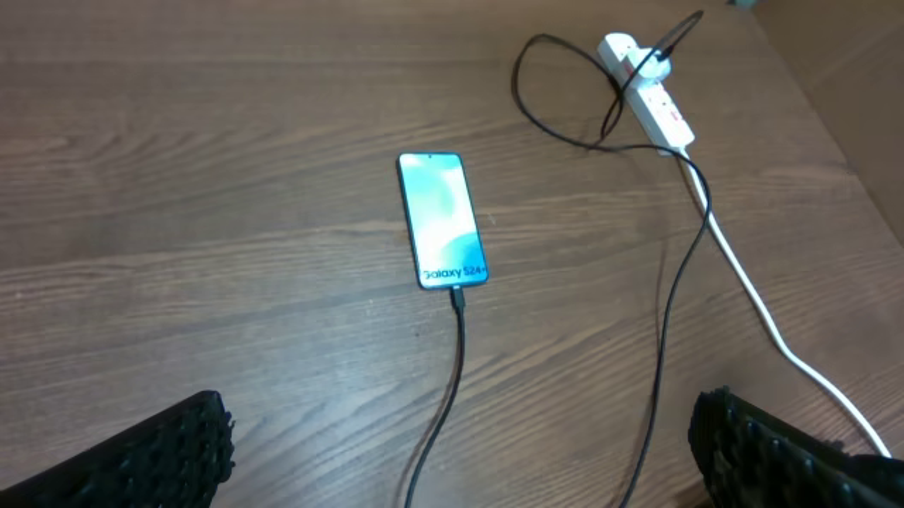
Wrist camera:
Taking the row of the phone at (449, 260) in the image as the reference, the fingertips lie below it.
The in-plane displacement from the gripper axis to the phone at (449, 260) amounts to 0.3 centimeters left and 14.3 centimeters down.
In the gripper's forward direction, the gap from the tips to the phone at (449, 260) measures 35.6 centimeters.
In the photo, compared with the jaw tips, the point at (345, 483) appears lower.
